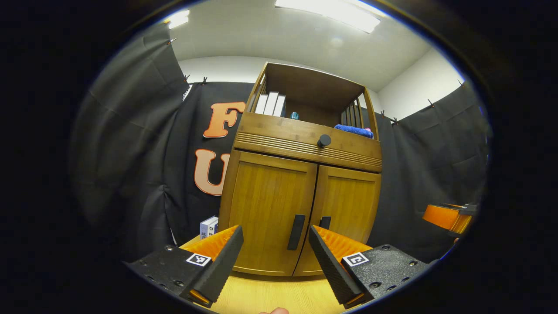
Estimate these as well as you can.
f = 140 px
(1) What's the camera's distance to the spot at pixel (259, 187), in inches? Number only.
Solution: 15.8
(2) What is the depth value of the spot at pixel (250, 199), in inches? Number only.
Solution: 15.4
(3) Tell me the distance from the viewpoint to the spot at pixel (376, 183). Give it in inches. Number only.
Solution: 16.3
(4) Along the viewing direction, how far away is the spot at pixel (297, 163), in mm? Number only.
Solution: 422
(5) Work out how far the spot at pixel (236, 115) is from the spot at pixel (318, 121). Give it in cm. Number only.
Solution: 54.0
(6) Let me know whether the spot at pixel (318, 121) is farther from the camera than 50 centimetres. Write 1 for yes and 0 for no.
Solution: 1
